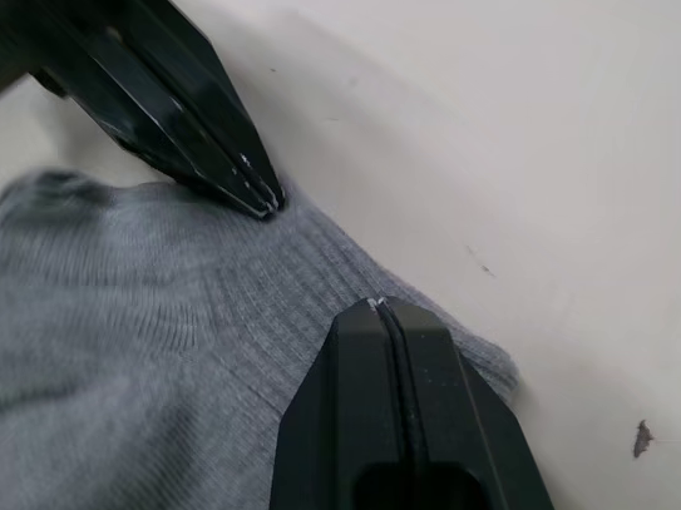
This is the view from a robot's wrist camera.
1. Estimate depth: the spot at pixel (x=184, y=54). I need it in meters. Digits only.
0.12
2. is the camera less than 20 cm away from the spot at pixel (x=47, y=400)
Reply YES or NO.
YES
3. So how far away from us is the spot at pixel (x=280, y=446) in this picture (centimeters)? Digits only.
6
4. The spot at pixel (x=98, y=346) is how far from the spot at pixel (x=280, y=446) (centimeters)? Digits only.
6
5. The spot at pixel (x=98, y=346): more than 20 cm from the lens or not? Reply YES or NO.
NO
